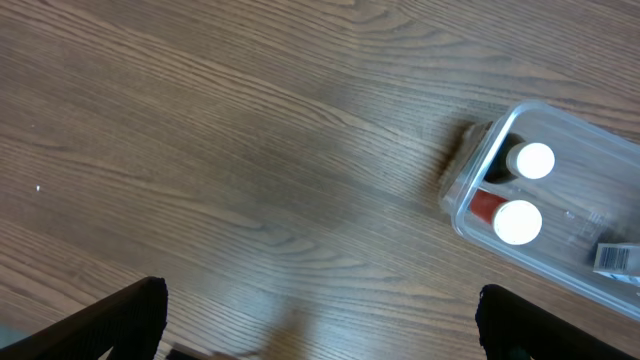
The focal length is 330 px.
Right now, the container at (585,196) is 416 mm from the gripper tips.
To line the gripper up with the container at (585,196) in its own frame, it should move 308 mm to the right and 109 mm down.
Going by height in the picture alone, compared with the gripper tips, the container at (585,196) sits higher.
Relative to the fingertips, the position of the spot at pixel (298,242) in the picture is higher.
